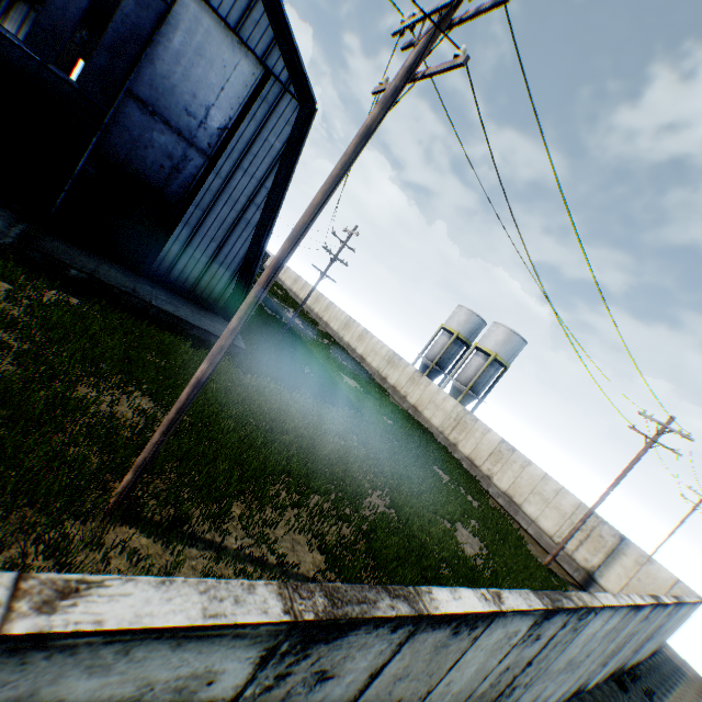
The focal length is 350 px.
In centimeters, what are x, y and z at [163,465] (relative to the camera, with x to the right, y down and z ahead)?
(-383, 235, 720)

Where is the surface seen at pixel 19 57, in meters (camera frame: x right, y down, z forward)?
(-11.22, -9.92, 11.87)

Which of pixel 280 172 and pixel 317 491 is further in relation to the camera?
pixel 280 172

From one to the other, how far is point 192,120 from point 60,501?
1546 cm

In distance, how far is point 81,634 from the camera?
125cm

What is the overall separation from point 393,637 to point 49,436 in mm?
6468

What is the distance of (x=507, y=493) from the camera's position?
24094mm

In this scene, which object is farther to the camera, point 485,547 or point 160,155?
point 485,547

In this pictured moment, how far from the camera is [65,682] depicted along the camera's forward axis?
132 centimetres

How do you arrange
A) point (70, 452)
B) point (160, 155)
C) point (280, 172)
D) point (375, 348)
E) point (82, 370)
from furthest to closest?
point (375, 348)
point (280, 172)
point (160, 155)
point (82, 370)
point (70, 452)

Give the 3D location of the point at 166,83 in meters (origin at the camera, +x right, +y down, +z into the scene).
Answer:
(-7.29, -10.54, 13.85)

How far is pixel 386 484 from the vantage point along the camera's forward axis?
561 inches

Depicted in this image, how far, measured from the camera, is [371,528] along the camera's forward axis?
32.8 ft

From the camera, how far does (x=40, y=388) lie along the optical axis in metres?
7.07

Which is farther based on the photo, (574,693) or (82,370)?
(574,693)

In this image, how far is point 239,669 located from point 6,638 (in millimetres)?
1110

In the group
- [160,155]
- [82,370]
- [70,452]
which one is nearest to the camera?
[70,452]

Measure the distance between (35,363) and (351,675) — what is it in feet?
27.9

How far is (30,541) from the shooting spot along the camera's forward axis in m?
4.90

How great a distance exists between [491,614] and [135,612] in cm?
315

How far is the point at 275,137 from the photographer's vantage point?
16.3m

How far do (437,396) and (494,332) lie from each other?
1084cm

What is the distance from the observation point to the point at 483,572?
12164 millimetres
